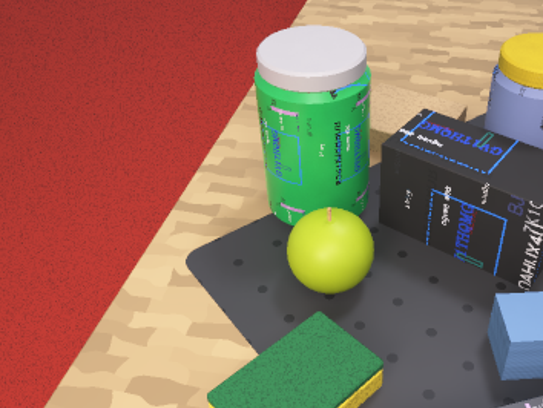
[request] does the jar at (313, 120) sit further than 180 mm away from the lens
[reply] yes
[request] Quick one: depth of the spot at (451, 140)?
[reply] 450 mm
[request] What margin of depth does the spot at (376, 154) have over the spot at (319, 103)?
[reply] 153 mm
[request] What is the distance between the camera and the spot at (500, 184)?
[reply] 407 mm
